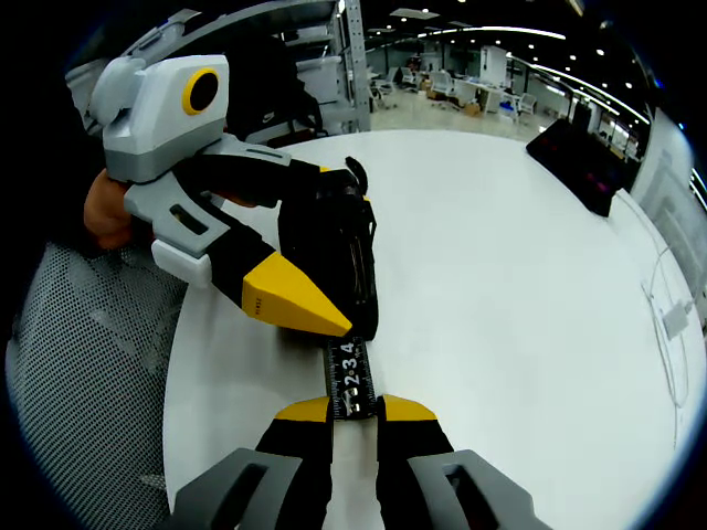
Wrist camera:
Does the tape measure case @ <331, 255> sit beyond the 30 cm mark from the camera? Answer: No.
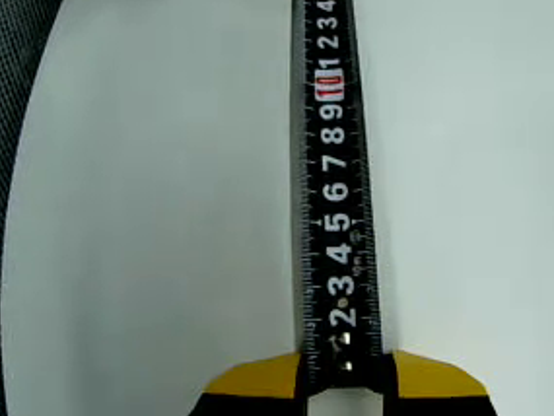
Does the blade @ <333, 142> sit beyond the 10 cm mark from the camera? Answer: Yes.
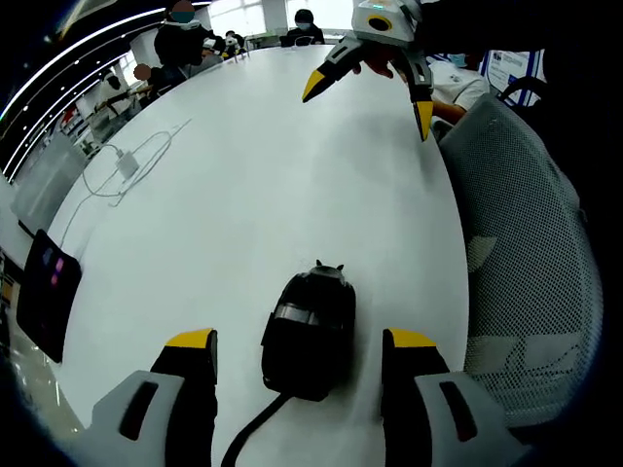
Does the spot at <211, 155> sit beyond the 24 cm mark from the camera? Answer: Yes.
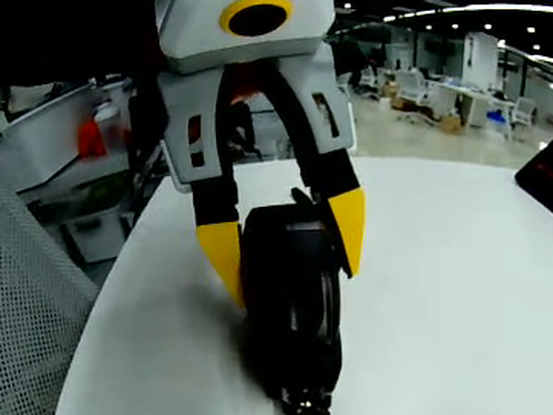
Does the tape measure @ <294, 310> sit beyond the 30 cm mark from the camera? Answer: No.
